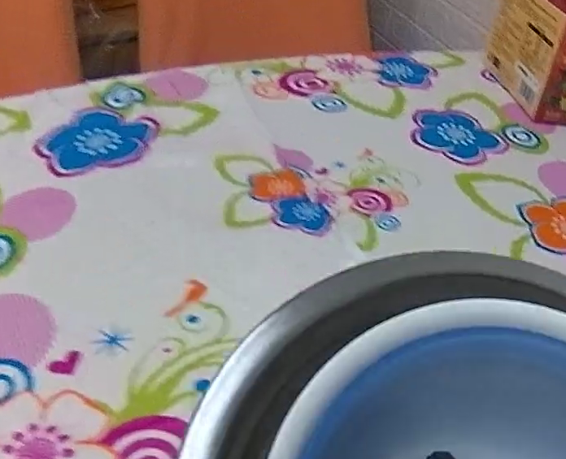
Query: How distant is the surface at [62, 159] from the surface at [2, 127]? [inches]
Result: Around 3.0 inches.
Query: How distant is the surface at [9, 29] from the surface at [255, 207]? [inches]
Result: Around 23.5 inches.
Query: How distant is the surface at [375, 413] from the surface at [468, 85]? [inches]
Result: Around 19.3 inches.
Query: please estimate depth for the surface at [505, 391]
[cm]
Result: Maybe 13.1 centimeters.
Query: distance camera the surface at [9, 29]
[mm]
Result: It's about 762 millimeters away.
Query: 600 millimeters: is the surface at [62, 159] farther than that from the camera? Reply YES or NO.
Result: NO
